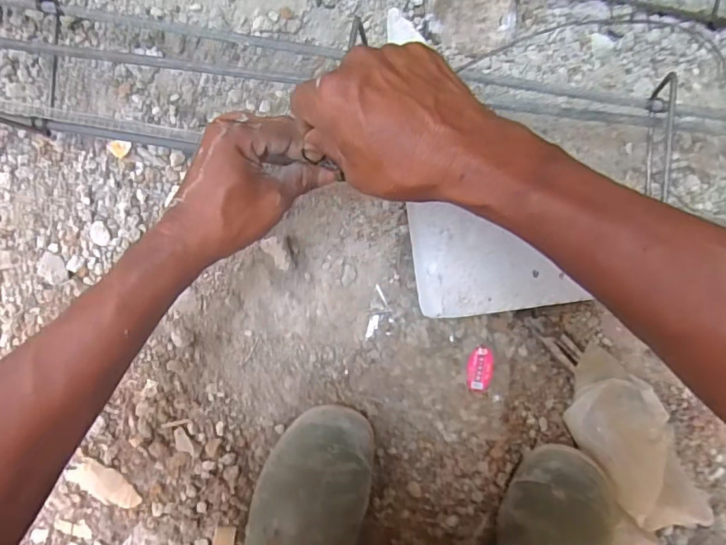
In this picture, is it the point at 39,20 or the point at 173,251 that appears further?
the point at 39,20

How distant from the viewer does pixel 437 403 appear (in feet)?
1.734

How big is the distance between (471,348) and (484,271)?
10.6cm

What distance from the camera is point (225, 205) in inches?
12.73

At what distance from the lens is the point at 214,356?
0.507 m

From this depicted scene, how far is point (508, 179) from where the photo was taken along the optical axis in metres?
0.248

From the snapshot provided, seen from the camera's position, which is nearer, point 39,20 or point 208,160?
point 208,160

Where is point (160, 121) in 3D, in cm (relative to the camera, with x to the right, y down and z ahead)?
(-19.6, -14.6, 48.4)

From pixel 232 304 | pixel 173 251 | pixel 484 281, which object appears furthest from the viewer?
pixel 232 304

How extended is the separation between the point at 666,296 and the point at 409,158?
0.142 metres

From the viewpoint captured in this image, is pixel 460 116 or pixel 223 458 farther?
pixel 223 458

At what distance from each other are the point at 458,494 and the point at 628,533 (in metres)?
0.168

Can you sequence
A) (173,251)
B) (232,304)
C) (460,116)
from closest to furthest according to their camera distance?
1. (460,116)
2. (173,251)
3. (232,304)

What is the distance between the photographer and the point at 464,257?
1.501 feet

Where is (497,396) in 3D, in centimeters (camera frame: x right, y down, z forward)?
(14.2, 13.0, 52.6)

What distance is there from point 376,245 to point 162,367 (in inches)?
9.74

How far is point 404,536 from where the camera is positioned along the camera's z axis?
0.522 metres

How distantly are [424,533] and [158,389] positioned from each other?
310mm

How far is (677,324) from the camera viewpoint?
0.241m

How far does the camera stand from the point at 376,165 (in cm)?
27.0

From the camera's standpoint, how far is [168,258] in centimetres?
31.1

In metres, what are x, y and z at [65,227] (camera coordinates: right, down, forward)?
(-0.291, -0.044, 0.490)

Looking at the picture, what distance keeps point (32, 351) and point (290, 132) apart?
0.667ft
